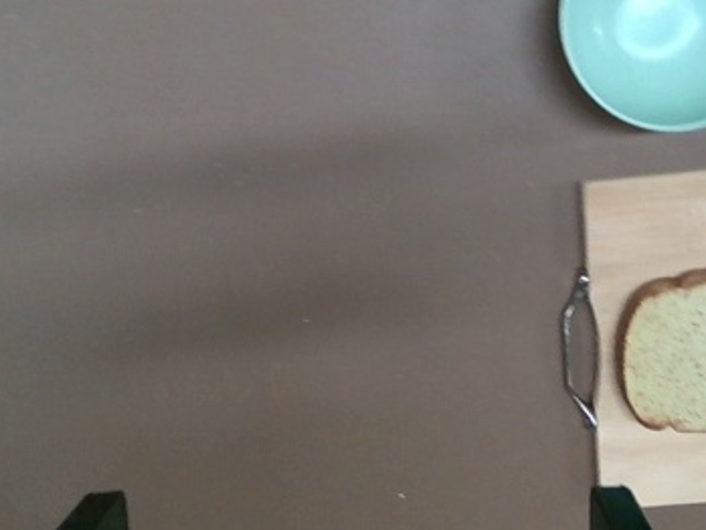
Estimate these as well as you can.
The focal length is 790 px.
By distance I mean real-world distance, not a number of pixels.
[request] What is the direct line distance between point <340, 375> and point <684, 320>?
[reply] About 235 mm.
[request] Depth to point <688, 98>, please.
[reply] About 455 mm.
[request] How far from the camera would you say point <316, 510> is?
[reply] About 585 mm.
[request] How far is point <589, 346> from where the picture was taken?
[reply] About 528 mm.
[request] From the camera, how far is point <700, 63>?
[reply] About 459 mm.
[request] Give an estimate of the distance between point <700, 63> and point <316, 510>.
[reply] About 405 mm.
